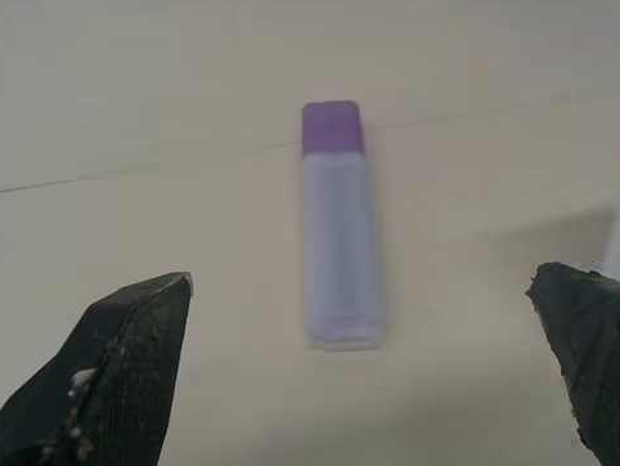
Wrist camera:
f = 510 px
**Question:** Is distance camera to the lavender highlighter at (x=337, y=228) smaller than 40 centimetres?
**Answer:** yes

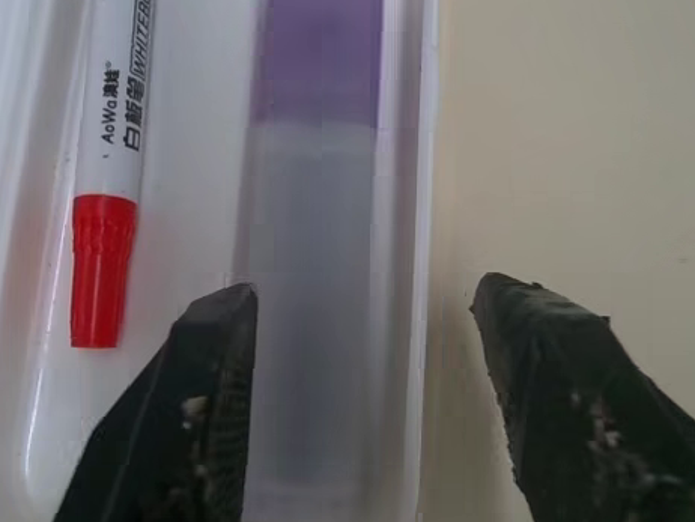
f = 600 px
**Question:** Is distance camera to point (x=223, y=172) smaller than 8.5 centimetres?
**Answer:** no

